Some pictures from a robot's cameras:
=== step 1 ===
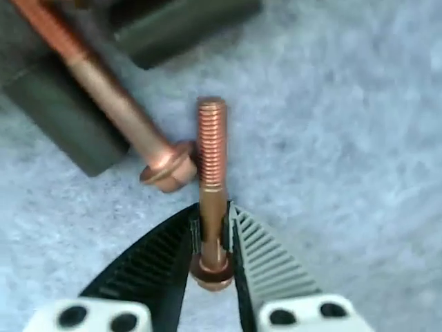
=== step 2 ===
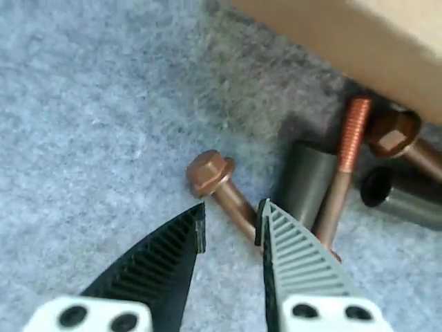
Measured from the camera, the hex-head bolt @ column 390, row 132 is 0.111 metres away.
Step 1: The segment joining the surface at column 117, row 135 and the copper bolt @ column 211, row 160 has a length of 0.029 metres.
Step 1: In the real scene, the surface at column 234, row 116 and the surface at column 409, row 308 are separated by 0.129 metres, point to point.
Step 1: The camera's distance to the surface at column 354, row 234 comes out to 0.122 metres.
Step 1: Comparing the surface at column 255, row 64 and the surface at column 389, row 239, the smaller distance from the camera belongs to the surface at column 255, row 64.
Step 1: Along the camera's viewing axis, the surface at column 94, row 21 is 0.084 metres out.
